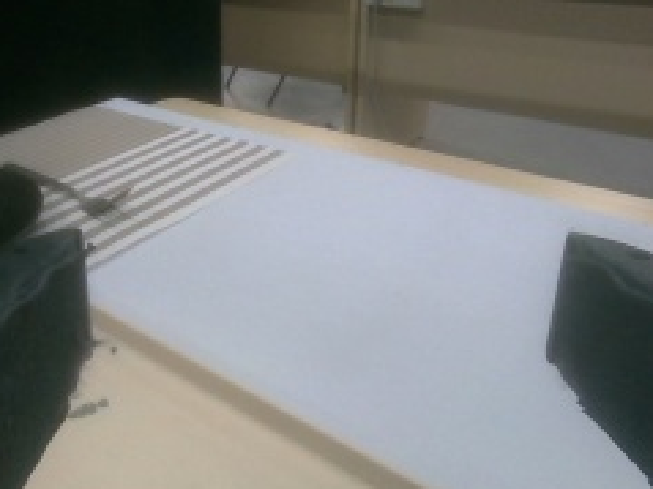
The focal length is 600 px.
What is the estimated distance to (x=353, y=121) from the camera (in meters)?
1.176

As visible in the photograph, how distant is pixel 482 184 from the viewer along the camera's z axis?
1.760 ft

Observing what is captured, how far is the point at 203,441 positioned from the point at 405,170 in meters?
0.344

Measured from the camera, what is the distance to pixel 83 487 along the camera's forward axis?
24.4 centimetres

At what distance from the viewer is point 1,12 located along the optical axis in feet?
2.080

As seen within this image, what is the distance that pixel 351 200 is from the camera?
492mm

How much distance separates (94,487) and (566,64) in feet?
3.079

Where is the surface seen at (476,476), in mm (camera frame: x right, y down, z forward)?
(64, 100, 267)

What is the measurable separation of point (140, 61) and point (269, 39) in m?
0.434

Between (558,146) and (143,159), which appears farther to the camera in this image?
(558,146)

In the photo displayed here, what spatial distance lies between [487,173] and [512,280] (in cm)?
19.0

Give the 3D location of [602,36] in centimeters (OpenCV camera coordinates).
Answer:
(41.1, -31.3, 92.2)

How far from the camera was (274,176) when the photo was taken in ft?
1.729

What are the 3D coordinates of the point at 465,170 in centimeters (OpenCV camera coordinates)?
(12.8, -7.0, 56.9)

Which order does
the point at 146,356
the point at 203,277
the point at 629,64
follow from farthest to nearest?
1. the point at 629,64
2. the point at 203,277
3. the point at 146,356

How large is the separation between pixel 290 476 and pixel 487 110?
0.905 metres

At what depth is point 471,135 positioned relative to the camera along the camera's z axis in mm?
1091

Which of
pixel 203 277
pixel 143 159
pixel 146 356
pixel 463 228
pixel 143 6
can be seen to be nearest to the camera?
pixel 146 356

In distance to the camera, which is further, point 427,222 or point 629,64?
point 629,64

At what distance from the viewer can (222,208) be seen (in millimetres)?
469

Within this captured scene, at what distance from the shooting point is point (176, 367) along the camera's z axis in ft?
1.005

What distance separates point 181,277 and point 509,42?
798mm

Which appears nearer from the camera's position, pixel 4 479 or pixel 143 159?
pixel 4 479
